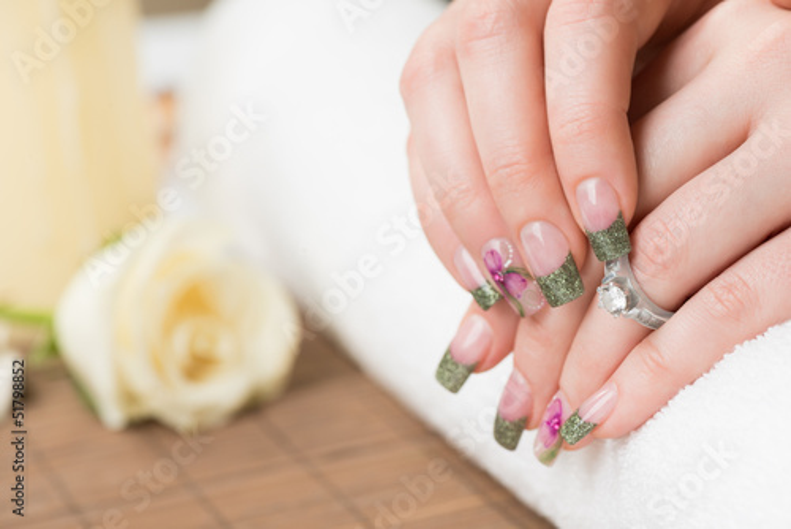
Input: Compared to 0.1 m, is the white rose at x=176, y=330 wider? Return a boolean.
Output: False
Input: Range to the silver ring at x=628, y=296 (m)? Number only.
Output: 0.352
